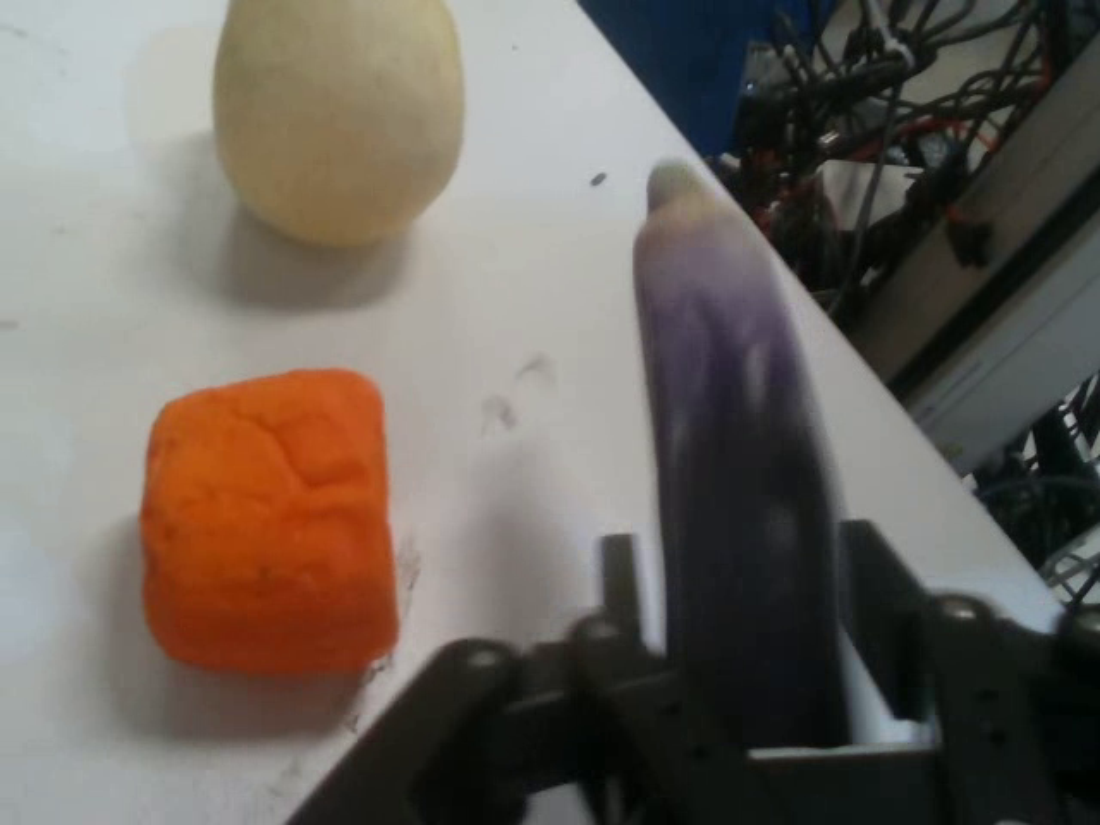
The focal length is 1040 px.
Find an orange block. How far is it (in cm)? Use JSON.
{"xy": [265, 528], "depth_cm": 19.5}
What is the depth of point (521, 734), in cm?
13.3
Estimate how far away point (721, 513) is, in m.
0.162
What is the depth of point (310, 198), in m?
0.267
